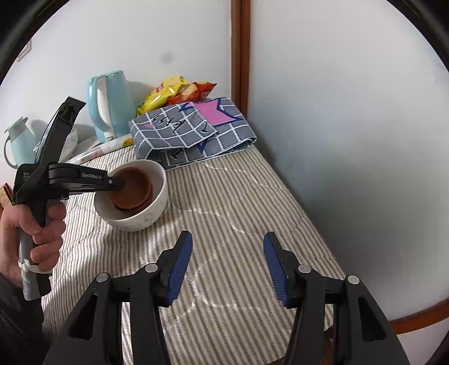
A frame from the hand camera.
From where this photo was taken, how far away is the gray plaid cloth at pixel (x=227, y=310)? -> About 171 millimetres.
